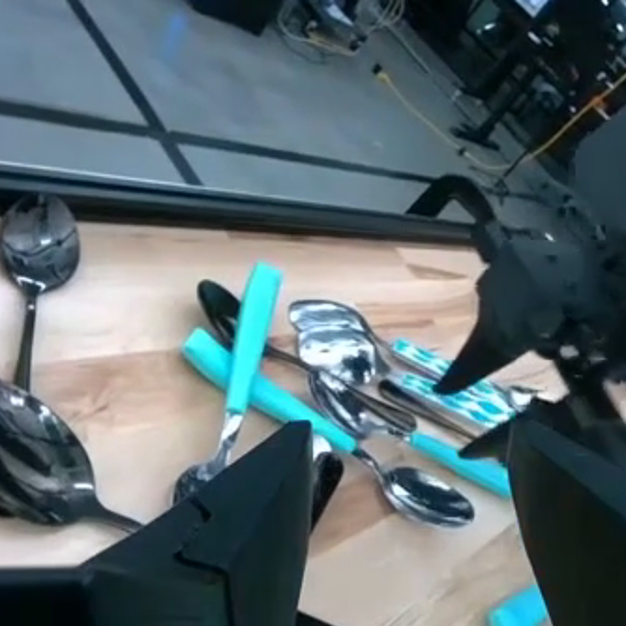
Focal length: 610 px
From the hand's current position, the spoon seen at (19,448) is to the left.
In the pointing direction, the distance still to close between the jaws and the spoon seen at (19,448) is 9 centimetres.
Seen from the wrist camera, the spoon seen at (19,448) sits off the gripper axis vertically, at 5 centimetres down.
